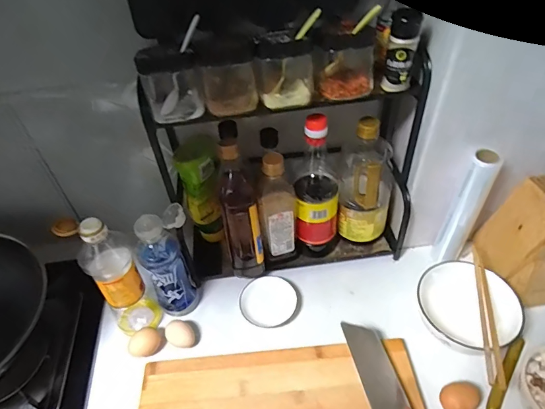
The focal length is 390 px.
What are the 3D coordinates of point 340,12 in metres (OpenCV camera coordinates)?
(0.095, -0.270, 0.551)

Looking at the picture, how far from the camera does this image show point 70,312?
0.687 m

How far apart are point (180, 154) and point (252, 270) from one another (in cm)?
24.8

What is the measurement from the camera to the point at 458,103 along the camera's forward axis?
1.722 ft

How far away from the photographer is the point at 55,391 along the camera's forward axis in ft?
2.005

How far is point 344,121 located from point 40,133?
0.772 meters

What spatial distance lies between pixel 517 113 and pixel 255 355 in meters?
0.537

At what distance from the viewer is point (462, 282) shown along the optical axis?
0.630 metres

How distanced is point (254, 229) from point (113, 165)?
2.296 feet

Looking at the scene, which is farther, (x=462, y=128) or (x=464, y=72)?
(x=462, y=128)

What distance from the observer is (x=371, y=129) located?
2.024 ft

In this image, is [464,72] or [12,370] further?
[12,370]

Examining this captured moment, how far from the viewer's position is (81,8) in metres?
0.918

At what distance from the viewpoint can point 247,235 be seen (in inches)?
26.04

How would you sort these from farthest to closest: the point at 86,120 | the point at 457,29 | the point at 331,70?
1. the point at 86,120
2. the point at 331,70
3. the point at 457,29

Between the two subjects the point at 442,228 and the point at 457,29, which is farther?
the point at 442,228

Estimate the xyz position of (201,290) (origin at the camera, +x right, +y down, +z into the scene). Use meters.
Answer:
(-0.133, 0.161, 0.734)

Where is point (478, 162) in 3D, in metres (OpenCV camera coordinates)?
(0.299, -0.061, 0.569)

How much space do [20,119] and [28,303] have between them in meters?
0.518

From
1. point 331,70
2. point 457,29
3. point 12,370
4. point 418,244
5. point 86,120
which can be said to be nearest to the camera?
point 457,29

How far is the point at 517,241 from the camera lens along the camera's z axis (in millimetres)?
625

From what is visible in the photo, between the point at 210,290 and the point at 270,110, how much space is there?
366 millimetres

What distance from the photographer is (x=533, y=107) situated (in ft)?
1.815
